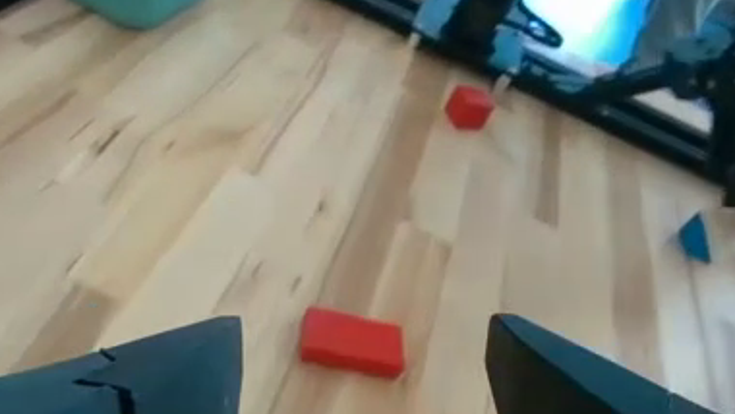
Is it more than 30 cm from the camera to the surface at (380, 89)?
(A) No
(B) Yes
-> B
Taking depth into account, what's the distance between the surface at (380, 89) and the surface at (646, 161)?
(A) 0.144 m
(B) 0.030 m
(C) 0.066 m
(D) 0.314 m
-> D
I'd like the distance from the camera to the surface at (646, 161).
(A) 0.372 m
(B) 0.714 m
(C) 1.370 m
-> B
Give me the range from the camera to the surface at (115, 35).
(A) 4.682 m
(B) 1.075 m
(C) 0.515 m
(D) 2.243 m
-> C
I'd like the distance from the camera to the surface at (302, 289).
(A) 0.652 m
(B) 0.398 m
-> B
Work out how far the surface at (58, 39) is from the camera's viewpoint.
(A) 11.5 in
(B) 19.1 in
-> B
